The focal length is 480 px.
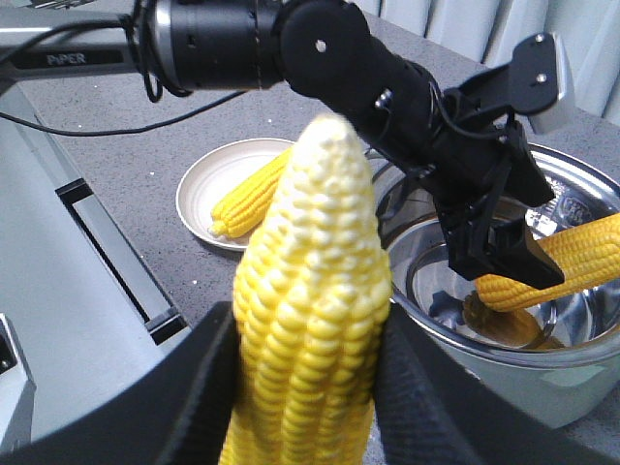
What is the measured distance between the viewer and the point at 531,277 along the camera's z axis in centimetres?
33.5

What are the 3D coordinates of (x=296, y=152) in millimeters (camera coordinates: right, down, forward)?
(-2, -13, 96)

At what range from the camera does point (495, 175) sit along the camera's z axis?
31.9 cm

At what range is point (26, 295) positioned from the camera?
150.9 centimetres

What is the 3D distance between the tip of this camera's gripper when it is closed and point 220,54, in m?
0.211

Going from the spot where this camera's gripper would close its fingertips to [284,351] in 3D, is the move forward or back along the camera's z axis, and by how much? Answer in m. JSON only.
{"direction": "back", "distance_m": 0.022}

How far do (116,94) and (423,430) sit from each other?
84.3cm

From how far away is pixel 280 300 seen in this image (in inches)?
3.85

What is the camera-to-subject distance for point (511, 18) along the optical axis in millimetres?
738

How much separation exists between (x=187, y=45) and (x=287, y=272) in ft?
0.732

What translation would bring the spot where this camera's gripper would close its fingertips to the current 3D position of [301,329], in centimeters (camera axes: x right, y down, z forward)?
(-0.1, -0.7, -2.3)

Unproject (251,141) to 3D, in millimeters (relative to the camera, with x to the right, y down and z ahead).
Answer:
(-79, -104, 667)

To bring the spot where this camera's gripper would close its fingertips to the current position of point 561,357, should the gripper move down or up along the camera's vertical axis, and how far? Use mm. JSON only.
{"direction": "down", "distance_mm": 61}

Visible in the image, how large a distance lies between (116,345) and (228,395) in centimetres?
142.7

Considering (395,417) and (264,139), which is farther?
(264,139)

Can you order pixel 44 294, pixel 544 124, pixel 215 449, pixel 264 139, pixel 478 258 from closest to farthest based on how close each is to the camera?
pixel 215 449 → pixel 544 124 → pixel 478 258 → pixel 264 139 → pixel 44 294

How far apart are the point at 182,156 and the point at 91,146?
14.6cm

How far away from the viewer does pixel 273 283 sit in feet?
0.320

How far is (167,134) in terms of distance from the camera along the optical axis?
72.7cm

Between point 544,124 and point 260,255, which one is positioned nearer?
point 260,255

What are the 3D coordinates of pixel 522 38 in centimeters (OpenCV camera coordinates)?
(32.6, -27.2, 73.7)

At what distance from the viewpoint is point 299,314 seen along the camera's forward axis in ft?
0.317

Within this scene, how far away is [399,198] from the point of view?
1.511 ft

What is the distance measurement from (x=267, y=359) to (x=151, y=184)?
59.1cm

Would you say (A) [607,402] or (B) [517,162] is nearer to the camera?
(B) [517,162]

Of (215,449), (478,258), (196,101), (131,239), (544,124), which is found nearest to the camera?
(215,449)

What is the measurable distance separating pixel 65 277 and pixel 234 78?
4.849 ft
